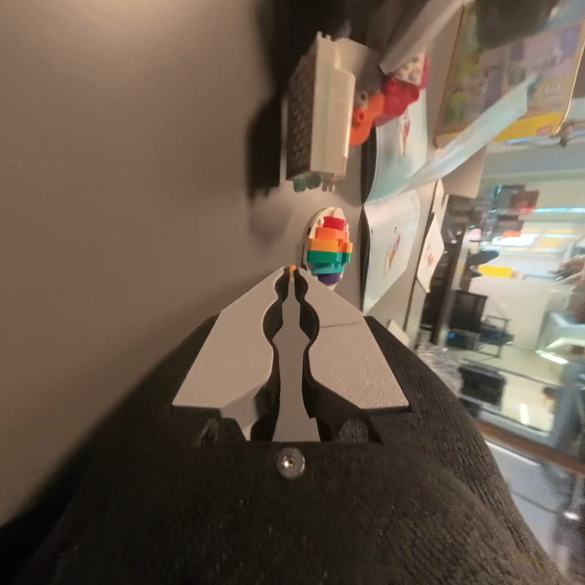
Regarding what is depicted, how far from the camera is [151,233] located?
0.296ft

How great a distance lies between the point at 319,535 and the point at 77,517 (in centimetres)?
4.5

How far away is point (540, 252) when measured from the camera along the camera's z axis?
16.133 feet

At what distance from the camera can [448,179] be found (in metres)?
0.53

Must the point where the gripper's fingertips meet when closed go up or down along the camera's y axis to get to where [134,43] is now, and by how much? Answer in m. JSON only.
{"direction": "up", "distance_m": 0.064}

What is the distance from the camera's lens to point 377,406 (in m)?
0.06

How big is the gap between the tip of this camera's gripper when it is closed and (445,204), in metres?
0.59

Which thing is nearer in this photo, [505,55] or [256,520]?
[256,520]

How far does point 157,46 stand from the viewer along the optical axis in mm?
81

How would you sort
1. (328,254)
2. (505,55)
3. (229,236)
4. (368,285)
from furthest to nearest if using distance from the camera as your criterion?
(505,55) > (368,285) > (328,254) > (229,236)

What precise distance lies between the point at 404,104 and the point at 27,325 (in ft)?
0.59

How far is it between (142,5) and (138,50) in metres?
0.01

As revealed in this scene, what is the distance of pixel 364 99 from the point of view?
0.383 ft

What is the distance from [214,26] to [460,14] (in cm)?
50.2

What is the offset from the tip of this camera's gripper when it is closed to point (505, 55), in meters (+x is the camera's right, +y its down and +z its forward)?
(0.290, -0.308, 0.180)

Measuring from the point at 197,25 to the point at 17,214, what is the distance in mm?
89

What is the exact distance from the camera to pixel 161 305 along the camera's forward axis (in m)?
0.10

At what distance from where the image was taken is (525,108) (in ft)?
0.74

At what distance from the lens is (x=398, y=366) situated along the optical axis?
0.07m

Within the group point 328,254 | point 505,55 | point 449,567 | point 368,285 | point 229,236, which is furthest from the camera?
point 505,55

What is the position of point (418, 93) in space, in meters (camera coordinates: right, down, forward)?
(0.064, -0.102, 0.126)

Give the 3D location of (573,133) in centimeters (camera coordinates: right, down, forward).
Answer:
(64.3, -36.3, 56.1)

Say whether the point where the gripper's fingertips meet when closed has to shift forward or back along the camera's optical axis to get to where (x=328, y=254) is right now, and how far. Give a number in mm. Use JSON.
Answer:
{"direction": "forward", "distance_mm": 19}

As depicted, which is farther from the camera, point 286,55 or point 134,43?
point 286,55

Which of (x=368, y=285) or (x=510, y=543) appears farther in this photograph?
(x=368, y=285)

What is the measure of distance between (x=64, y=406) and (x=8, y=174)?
0.227 feet

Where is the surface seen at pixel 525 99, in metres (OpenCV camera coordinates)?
(0.197, -0.164, 0.208)
